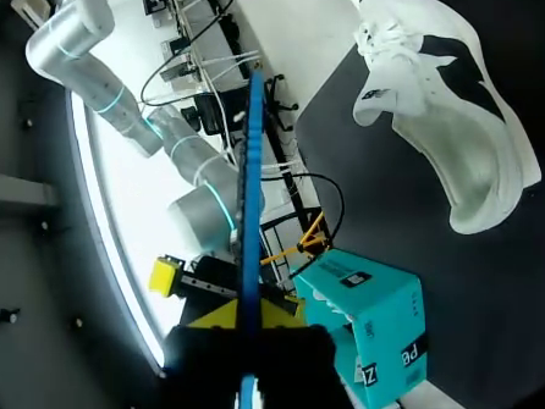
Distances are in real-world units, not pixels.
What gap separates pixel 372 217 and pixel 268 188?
2.80m

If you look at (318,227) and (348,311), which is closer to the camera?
(348,311)

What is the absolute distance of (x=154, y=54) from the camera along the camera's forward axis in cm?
298.2

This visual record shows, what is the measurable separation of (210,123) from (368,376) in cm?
226.7

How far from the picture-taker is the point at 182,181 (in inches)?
121.09

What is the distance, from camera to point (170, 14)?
2.97 metres

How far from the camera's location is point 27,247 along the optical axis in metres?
1.90

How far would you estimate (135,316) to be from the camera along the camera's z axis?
257.8cm

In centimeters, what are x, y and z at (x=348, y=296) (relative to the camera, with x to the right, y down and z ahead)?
(14.6, 17.0, 44.8)

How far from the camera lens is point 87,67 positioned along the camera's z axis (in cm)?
36.7

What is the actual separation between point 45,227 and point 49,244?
0.24m

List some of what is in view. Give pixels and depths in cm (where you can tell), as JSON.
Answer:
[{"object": "shoe", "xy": [447, 106], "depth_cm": 16.7}, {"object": "teal shoebox", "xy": [368, 319], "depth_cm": 37.9}, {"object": "insole", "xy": [251, 204]}]

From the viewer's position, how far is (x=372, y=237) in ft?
1.80

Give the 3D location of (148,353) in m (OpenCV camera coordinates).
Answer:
(-1.523, 1.897, 2.581)

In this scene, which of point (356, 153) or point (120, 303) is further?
point (120, 303)

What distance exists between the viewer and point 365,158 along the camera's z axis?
18.59 inches

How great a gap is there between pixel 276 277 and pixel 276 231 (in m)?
0.67

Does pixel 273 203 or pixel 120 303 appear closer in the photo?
pixel 120 303
